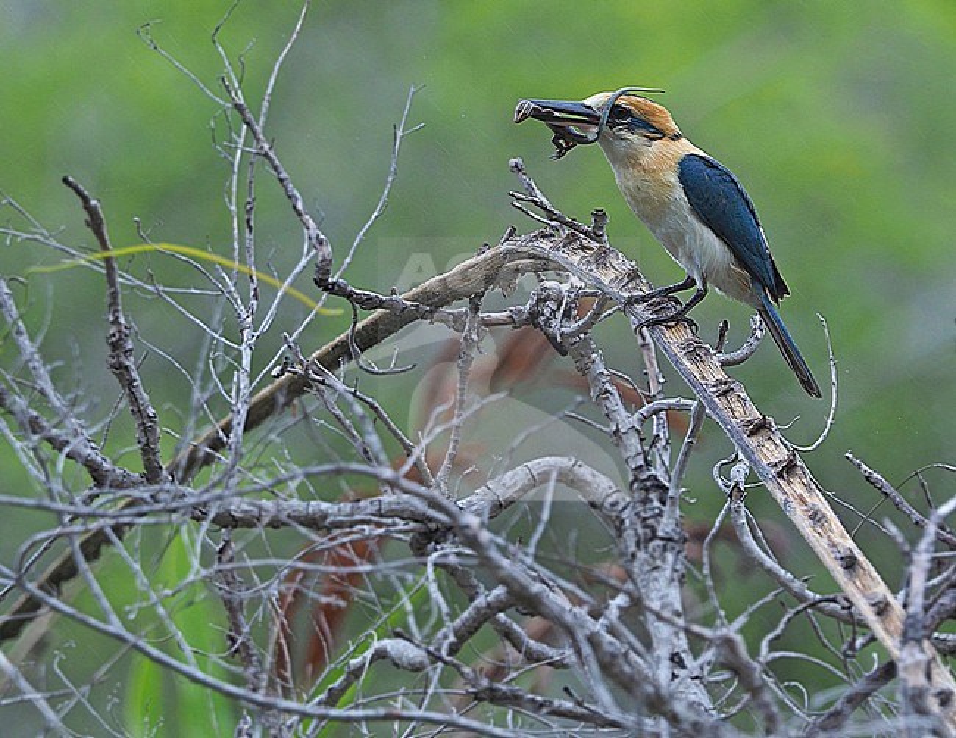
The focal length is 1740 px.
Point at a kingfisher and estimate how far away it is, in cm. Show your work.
Pixel: (680, 205)
Edge pixels: (586, 102), (821, 396)
Size in the image = √((821 - 586)² + (396 - 102)²) = 376 px
Real size ≈ 17.0 cm
Depth = focal length × real size / size in the image = 1740 × 17.0 / 376 = 78.7 cm
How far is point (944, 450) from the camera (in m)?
0.99
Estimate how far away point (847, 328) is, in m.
1.03
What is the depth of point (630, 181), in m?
0.78
